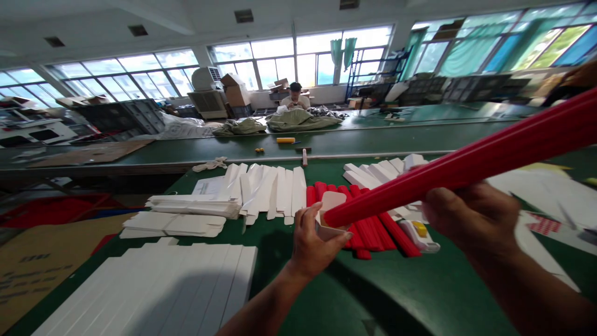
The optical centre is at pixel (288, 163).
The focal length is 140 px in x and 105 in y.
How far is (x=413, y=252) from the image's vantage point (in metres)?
0.430

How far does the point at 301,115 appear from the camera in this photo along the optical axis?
1.610m

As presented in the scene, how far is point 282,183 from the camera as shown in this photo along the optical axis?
736 millimetres

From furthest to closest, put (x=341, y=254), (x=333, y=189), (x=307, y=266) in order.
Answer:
(x=333, y=189) → (x=341, y=254) → (x=307, y=266)

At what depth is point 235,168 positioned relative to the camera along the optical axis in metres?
0.922

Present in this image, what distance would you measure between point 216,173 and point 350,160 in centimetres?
92.6

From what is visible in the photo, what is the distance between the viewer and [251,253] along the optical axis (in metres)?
0.455

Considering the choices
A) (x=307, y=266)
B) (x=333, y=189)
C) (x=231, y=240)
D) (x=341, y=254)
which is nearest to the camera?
(x=307, y=266)

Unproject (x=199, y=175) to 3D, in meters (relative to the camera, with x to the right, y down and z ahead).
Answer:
(-0.593, 0.107, 0.953)

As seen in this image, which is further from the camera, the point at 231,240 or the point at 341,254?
the point at 231,240

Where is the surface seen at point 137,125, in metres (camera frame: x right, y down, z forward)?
(-2.428, -0.817, 2.291)

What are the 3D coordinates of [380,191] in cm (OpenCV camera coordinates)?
(11.7, 4.7, 18.2)

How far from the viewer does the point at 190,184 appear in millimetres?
875

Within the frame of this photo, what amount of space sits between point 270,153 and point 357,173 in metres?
0.681

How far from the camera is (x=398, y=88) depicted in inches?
222.31

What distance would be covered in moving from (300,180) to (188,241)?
1.867 ft

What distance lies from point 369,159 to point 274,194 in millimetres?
747

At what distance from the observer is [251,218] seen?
0.547 m

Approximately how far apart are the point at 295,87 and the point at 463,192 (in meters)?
2.421

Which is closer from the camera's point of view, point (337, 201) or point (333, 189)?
point (337, 201)

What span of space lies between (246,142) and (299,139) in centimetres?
58.1

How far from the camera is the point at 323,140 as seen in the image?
4.576 ft
